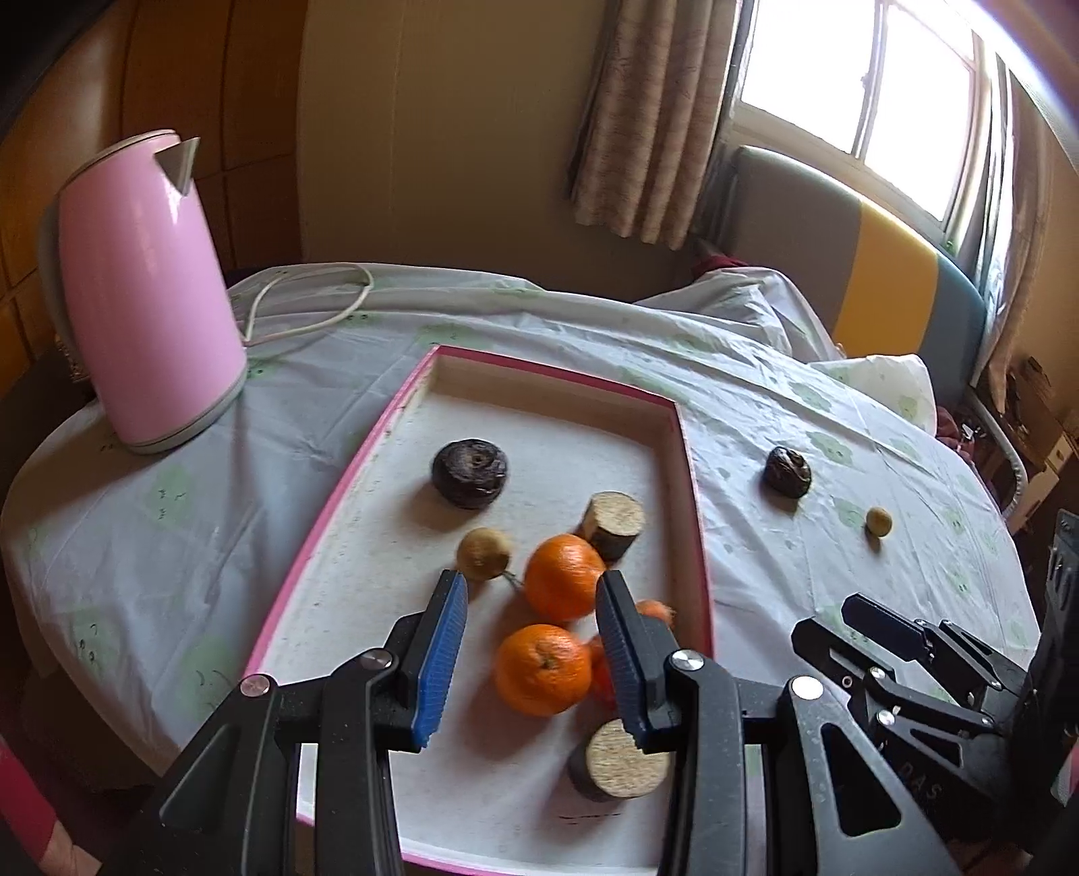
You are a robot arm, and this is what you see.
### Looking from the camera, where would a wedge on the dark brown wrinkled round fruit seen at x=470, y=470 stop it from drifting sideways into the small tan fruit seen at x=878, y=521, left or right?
Right.

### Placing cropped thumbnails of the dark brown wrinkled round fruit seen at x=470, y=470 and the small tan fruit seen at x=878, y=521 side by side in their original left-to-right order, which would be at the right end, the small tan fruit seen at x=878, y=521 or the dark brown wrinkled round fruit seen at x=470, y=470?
The small tan fruit.

